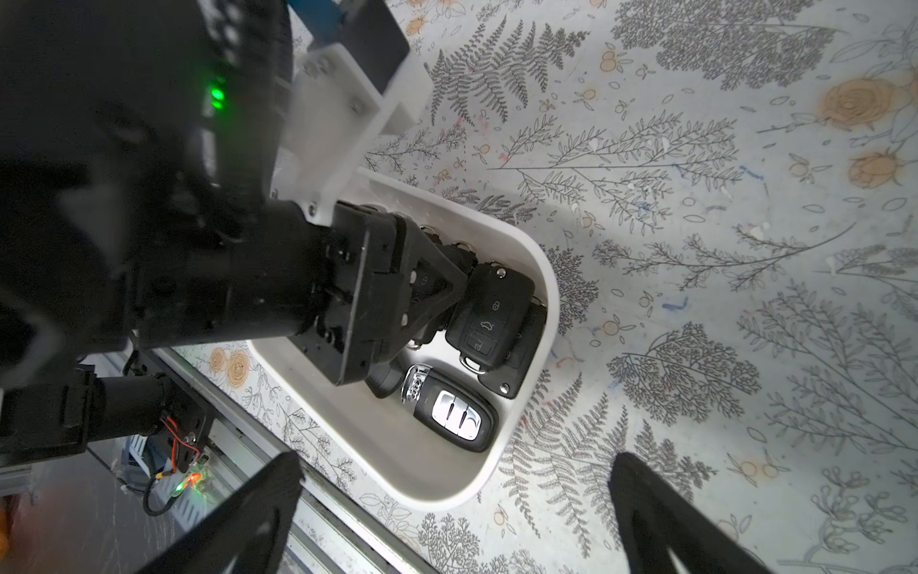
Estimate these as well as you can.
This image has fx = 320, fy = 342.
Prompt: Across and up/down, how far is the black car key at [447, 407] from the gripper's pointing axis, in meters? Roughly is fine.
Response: 0.01 to the left, then 0.09 down

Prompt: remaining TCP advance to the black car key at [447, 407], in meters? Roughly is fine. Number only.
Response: 0.11

